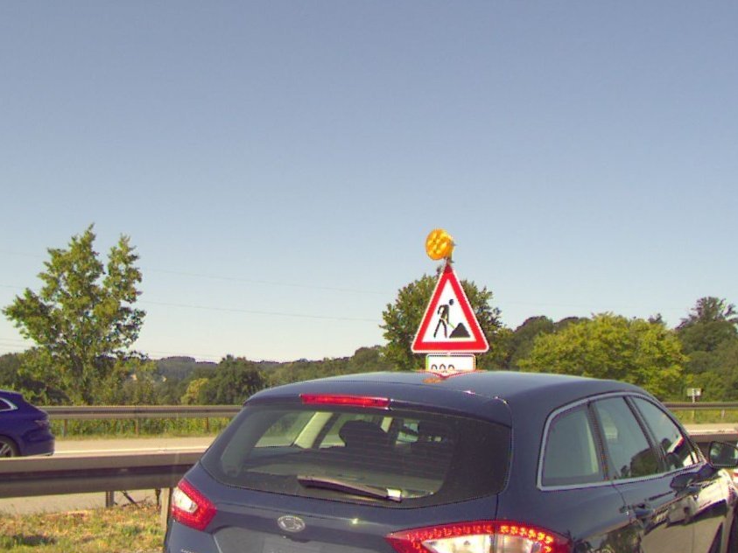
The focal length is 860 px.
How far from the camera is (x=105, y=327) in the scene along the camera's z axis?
82.6 feet

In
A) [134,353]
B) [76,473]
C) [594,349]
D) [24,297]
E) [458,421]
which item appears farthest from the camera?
[594,349]

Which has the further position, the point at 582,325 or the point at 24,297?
the point at 582,325

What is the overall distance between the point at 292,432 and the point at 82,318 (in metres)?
23.7

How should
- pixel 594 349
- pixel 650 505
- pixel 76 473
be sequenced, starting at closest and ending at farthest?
pixel 650 505 → pixel 76 473 → pixel 594 349

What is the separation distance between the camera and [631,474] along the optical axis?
160 inches

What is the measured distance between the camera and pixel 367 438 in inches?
161

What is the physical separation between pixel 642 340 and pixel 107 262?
29.9 m

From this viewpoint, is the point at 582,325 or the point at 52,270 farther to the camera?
the point at 582,325

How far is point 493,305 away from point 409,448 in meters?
40.0

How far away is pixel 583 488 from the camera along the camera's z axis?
3.53m

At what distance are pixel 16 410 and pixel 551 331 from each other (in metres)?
40.1

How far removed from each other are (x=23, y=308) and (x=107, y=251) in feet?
10.8

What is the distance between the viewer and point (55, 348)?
86.2ft

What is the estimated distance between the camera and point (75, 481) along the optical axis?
6.53m

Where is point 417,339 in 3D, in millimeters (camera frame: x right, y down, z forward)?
(553, 753, 10974)

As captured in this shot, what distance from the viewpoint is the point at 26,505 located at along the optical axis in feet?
27.3

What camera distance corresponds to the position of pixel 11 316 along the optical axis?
2595cm

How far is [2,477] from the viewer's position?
6102 mm

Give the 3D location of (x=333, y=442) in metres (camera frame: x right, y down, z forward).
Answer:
(-0.16, 0.71, 3.88)

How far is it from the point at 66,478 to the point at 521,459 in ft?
14.7

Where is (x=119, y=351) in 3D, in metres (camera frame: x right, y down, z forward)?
(-8.48, 2.39, 28.49)

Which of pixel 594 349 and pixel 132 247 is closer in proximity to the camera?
pixel 132 247
